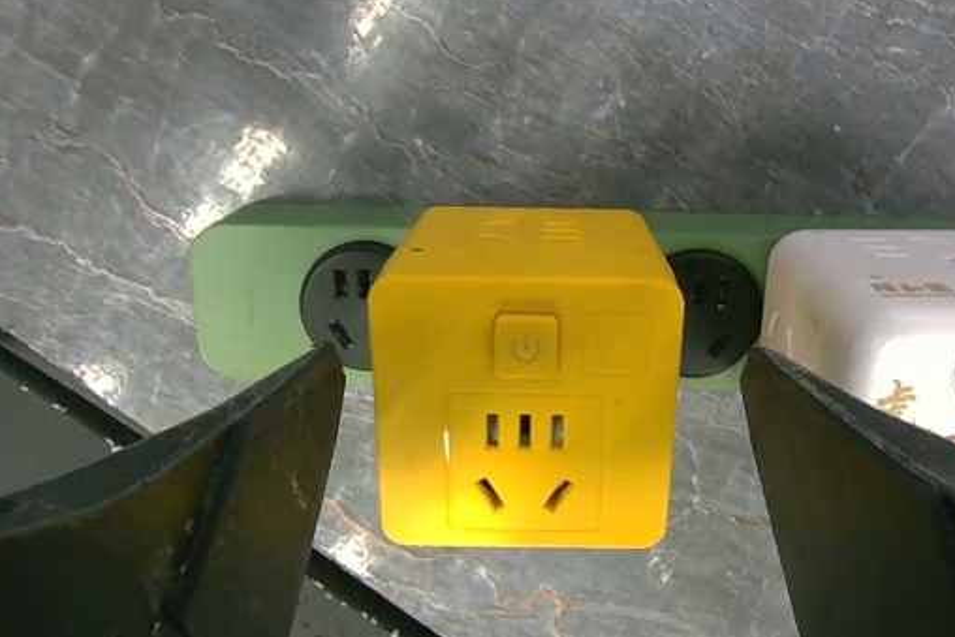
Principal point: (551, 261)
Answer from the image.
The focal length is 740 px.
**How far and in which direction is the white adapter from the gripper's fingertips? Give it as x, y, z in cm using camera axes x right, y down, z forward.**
[7.5, -0.8, -1.0]

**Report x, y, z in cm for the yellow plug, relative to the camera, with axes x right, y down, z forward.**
[-0.4, 1.2, 13.6]

